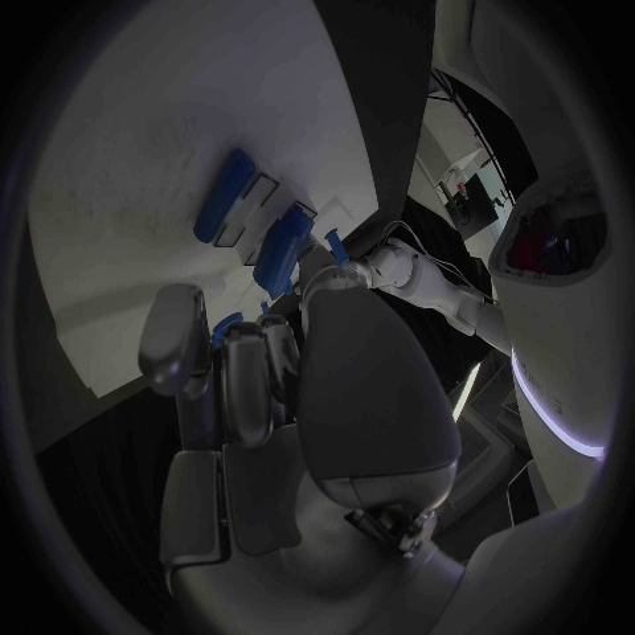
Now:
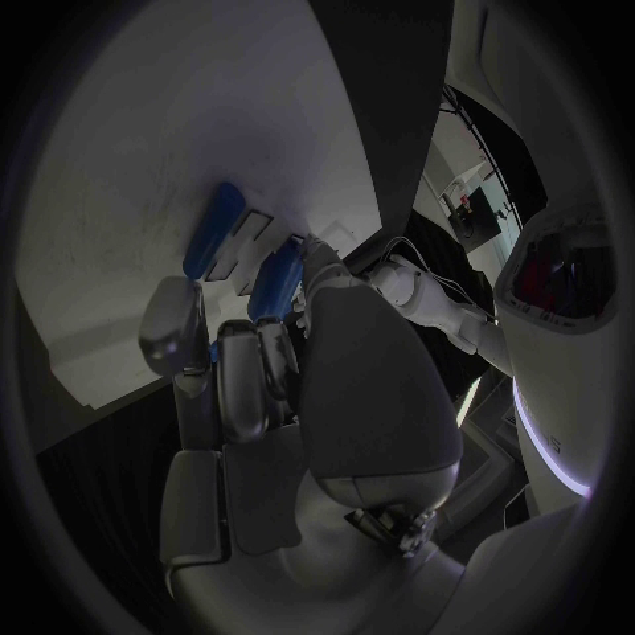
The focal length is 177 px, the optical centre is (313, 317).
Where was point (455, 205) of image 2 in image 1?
[452, 193]
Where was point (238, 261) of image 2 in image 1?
[246, 228]
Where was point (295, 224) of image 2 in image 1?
[299, 194]
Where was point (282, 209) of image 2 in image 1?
[286, 180]
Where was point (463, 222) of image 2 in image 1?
[460, 210]
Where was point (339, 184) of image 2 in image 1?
[338, 159]
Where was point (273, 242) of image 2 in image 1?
[278, 210]
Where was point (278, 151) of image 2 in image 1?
[285, 123]
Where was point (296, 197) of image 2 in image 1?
[299, 170]
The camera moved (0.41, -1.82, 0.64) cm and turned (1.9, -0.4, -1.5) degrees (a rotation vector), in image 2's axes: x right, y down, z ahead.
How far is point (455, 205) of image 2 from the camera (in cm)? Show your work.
Same point in image 1: (452, 193)
Lens distortion: too large to triangulate
Depth by eye ≈ 112.5 cm
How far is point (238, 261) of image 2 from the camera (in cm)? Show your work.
Same point in image 1: (246, 228)
Lens distortion: too large to triangulate
Depth by eye ≈ 11.1 cm
